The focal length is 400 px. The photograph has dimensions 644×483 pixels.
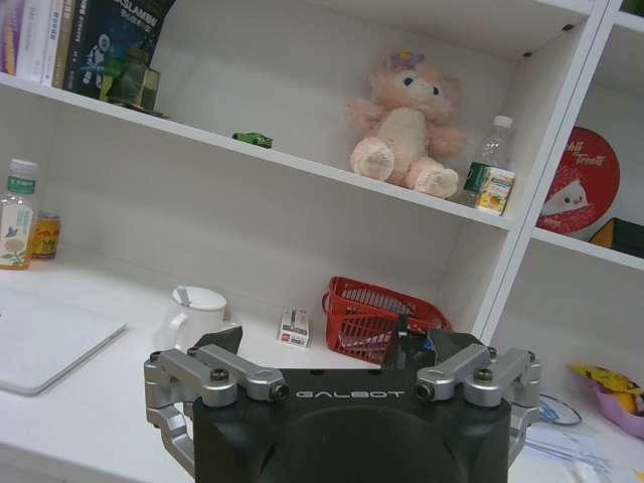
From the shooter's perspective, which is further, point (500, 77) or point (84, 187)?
point (84, 187)

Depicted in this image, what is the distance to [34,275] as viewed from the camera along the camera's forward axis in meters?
0.743

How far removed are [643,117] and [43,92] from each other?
1.170 meters

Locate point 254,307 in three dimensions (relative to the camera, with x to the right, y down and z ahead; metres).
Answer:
(-0.144, 0.145, 0.901)

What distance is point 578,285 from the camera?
0.907 meters

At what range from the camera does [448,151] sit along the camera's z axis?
76.5 cm

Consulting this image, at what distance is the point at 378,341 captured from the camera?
0.771m

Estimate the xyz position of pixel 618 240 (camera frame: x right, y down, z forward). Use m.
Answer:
(0.609, -0.006, 0.788)

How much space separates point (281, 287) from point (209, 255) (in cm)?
18.6

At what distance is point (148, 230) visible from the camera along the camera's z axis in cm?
93.4

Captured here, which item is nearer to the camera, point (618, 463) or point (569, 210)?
point (618, 463)

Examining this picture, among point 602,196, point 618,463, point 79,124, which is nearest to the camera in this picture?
point 618,463

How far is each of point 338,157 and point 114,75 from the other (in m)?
0.478

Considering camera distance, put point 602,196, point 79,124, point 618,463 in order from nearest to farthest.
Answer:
point 618,463, point 602,196, point 79,124

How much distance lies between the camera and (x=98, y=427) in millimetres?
428

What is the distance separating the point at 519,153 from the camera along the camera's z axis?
0.699 meters

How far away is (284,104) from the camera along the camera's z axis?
2.852 feet

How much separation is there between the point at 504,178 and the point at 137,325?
2.241 feet

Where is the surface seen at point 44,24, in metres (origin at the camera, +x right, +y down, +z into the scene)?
(-0.478, -0.386, 0.686)

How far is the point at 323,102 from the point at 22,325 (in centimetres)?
68.3

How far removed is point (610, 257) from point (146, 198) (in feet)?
3.087

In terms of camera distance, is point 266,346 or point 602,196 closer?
point 266,346

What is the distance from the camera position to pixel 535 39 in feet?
2.338
